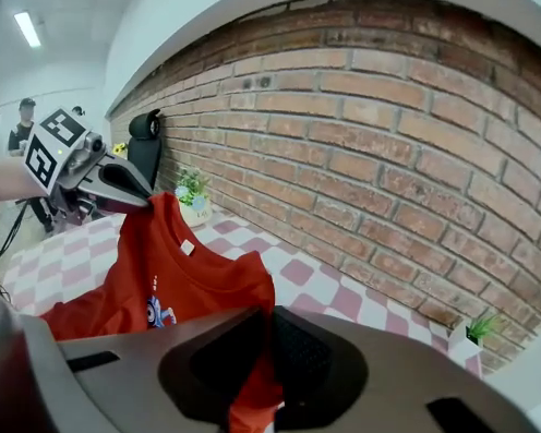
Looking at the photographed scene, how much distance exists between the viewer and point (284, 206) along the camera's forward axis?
474mm

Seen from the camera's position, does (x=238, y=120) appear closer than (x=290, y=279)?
No

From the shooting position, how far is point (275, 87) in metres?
0.38

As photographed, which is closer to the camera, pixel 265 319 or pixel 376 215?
pixel 265 319

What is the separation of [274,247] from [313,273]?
0.449 feet

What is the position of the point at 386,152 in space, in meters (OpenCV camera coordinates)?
(0.235, -0.134, 0.285)

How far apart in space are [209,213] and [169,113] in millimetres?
675

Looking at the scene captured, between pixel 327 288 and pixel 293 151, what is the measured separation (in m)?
0.35

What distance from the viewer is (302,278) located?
0.38m

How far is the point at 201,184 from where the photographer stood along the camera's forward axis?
0.52 m

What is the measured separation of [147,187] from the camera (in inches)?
8.48

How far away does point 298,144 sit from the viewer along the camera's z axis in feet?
1.30

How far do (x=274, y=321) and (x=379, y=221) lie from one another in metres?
0.34

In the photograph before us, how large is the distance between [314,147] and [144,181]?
1.170 feet

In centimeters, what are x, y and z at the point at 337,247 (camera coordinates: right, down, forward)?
(17.5, 7.9, 40.7)

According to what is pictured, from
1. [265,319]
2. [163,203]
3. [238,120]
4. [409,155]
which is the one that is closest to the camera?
[265,319]

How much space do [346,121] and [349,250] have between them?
0.997 ft

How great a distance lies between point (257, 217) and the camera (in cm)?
54.8

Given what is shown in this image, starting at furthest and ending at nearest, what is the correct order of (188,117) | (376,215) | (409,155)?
(188,117) → (376,215) → (409,155)

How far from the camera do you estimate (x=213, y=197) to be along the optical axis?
0.67m

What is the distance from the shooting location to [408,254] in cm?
30.2

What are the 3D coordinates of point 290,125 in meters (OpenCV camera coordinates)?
(0.051, -0.232, 0.393)

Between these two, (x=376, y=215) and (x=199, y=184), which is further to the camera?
(x=199, y=184)
